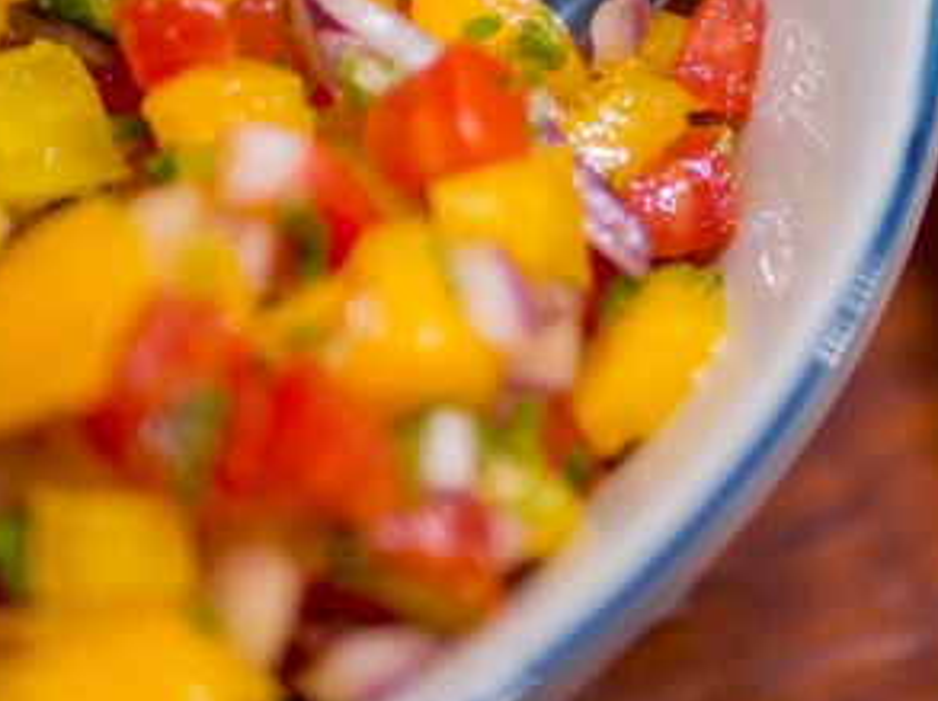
Q: Tell me the distance from the viewpoint to the chopped tomato seen at (x=171, y=395).
A: About 22.9cm from the camera.
Q: Tell me the distance from the viewpoint to point (x=472, y=241).
A: About 23.8cm from the camera.
Q: Tell me the distance from the viewpoint to point (x=485, y=331).
A: About 23.5cm from the camera.
